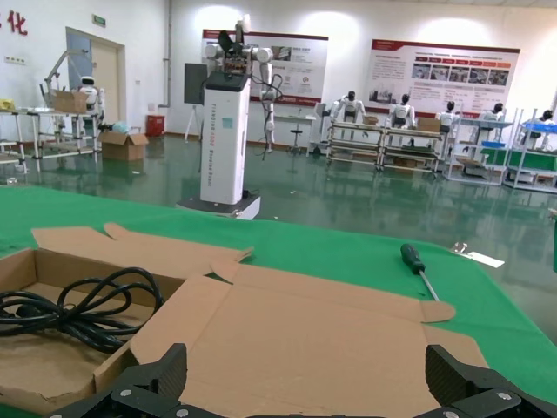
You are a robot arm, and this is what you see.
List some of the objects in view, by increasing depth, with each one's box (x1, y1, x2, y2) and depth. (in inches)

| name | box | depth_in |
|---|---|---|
| brown cardboard box | [0, 224, 486, 418] | 13.3 |
| black cable | [0, 267, 164, 354] | 15.2 |
| screwdriver | [400, 244, 440, 301] | 25.6 |
| white robot | [178, 16, 280, 219] | 100.9 |
| brown cardboard box | [50, 90, 87, 113] | 180.4 |
| metal workbench | [0, 108, 98, 171] | 182.8 |
| white robot | [77, 77, 105, 121] | 198.2 |
| brown cardboard box | [99, 131, 149, 160] | 203.8 |
| green exit sign | [92, 15, 106, 27] | 213.8 |
| white robot | [436, 101, 460, 158] | 231.0 |
| brown cardboard box | [417, 117, 440, 133] | 236.1 |
| wall poster | [365, 39, 520, 118] | 237.0 |
| white robot | [387, 94, 416, 145] | 239.2 |
| white robot | [333, 91, 366, 140] | 244.6 |
| wall poster | [202, 30, 328, 106] | 249.9 |
| brown cardboard box | [363, 115, 379, 125] | 250.8 |
| red box | [146, 115, 164, 137] | 263.4 |

